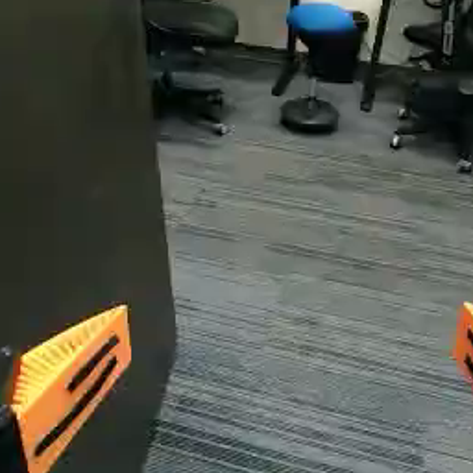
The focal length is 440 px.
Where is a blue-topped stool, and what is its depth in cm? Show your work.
Pixel: (327, 30)
Opposite edges: (298, 129), (332, 4)
Size in the image = √((332 − 298)² + (129 − 4)²) = 130 px
Physical size ≈ 61.2 cm
Distance = focal length × physical size / size in the image = 440 × 61.2 / 130 = 207.1 cm
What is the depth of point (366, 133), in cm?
240.0
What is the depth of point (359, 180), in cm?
203.9
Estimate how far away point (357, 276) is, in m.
1.54
